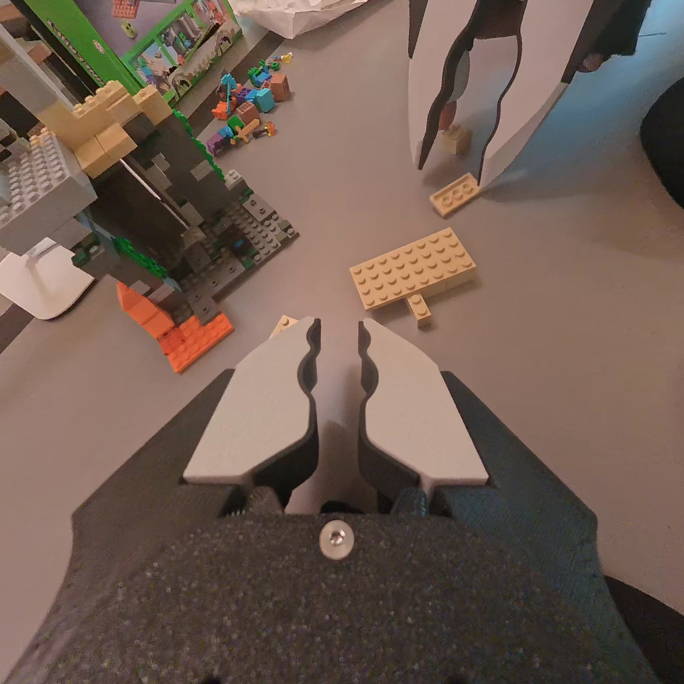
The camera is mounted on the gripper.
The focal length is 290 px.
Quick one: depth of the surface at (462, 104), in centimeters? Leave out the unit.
23.2
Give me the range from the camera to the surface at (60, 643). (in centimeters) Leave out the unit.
4.1
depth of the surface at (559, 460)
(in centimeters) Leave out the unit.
12.2
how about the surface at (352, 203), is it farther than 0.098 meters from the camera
Yes
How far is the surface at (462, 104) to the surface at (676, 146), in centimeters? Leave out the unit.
14.3
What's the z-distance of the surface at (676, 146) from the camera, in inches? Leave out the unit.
6.1
